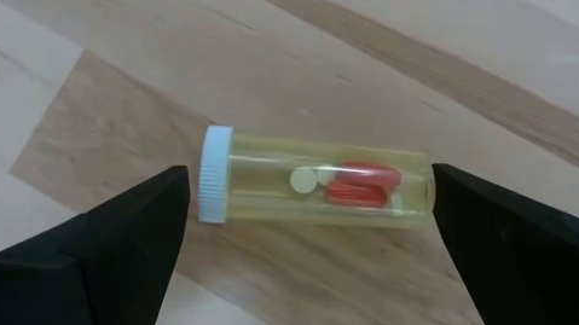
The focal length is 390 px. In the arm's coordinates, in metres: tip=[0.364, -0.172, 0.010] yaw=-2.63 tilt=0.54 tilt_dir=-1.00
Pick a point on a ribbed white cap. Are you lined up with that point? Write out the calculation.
Ribbed white cap: at (214, 169)
Spot straight below the gripper: (313, 183)
Error right in the picture ≈ -0.027 m
Error up in the picture ≈ 0.004 m
Picture right, in the arm's axes = (cos(yaw), sin(yaw)) = (cos(-2.63), sin(-2.63)) = (-0.872, -0.490)
Picture up, in the arm's axes = (-sin(yaw), cos(yaw)) = (0.490, -0.872)
Move = error right × picture right + error up × picture up = -0.027 × (-0.872, -0.490) + 0.004 × (0.490, -0.872) = (0.026, 0.010) m
Target = tip + move = (0.364, -0.172) + (0.026, 0.010) = (0.390, -0.162) m
Length of the move = √(0.026² + 0.010²) = 0.028 m
Lined up (within 0.02 m)? 0.028 ≥ 0.02, so no
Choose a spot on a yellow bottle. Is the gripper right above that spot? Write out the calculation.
Yellow bottle: at (278, 179)
Spot straight below the gripper: (313, 183)
Error right in the picture ≈ -0.010 m
Error up in the picture ≈ 0.001 m
Picture right, in the arm's axes = (cos(yaw), sin(yaw)) = (cos(-2.63), sin(-2.63)) = (-0.872, -0.490)
Picture up, in the arm's axes = (-sin(yaw), cos(yaw)) = (0.490, -0.872)
Move = error right × picture right + error up × picture up = -0.010 × (-0.872, -0.490) + 0.001 × (0.490, -0.872) = (0.009, 0.004) m
Target = tip + move = (0.364, -0.172) + (0.009, 0.004) = (0.373, -0.168) m
Length of the move = √(0.009² + 0.004²) = 0.010 m
Lined up (within 0.02 m)? 0.010 < 0.02, so yes
